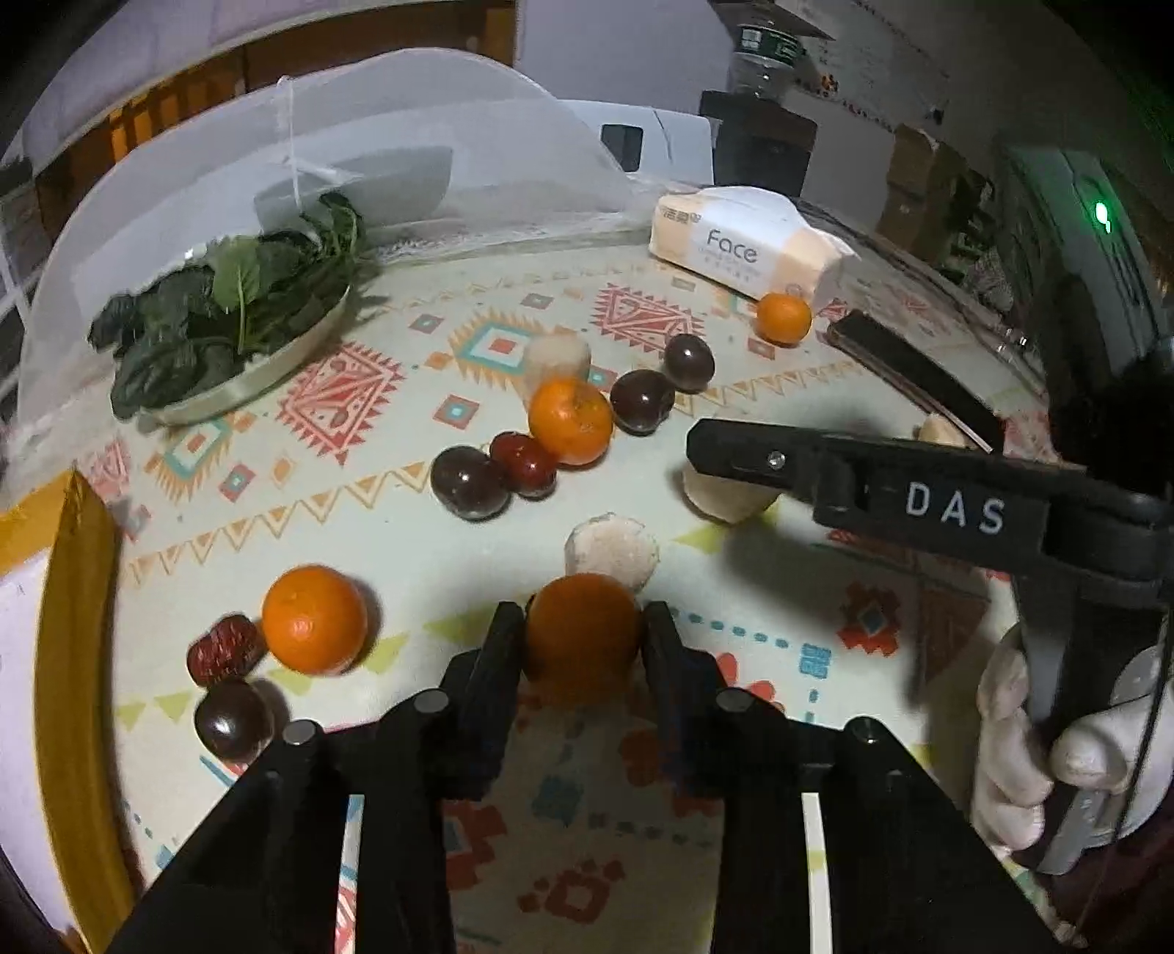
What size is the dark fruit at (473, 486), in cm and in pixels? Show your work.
Physical span ≈ 3.0 cm
Edge pixels: (434, 460), (505, 507)
Apparent span = sqrt((505 - 434)^2 + (507 - 460)^2) = 85 px
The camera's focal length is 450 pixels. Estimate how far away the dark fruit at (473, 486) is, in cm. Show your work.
Depth = focal length * physical span / apparent span = 450 * 3.0 / 85 = 15.9 cm
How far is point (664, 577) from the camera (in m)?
0.15
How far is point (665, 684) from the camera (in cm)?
8.6
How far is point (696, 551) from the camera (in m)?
0.16
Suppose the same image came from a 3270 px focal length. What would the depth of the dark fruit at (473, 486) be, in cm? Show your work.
Depth = focal length * physical span / apparent span = 3270 * 3.0 / 85 = 115.4 cm
